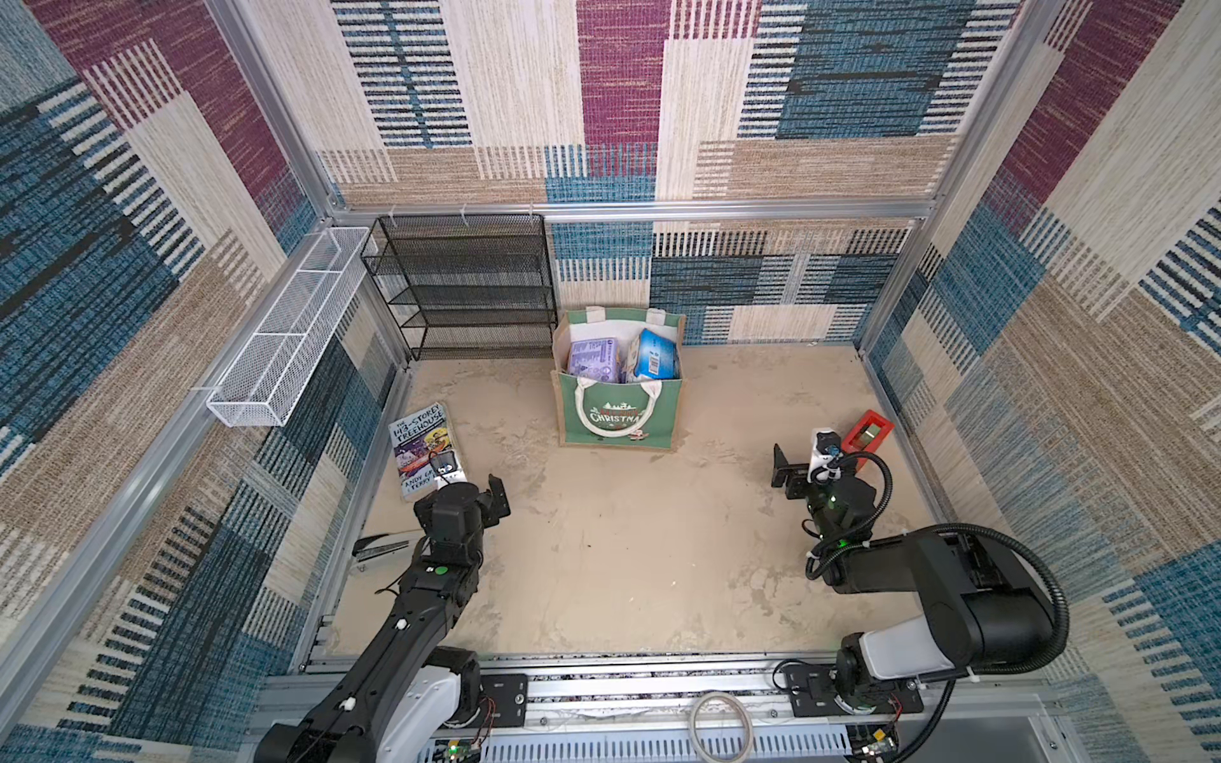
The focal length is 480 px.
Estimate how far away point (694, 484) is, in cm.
99.3
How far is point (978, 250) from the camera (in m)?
0.869
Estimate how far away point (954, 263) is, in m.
0.936
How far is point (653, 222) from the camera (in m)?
1.008
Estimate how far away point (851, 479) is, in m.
0.719
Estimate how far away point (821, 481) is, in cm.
79.7
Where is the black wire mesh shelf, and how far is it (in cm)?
(458, 285), 111.8 cm
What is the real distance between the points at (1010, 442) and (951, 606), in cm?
50.3
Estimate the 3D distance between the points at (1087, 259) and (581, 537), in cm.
88.9
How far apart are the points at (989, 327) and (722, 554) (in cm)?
62.2
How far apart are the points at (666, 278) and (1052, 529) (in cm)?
82.1
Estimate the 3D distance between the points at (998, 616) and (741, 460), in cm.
58.9
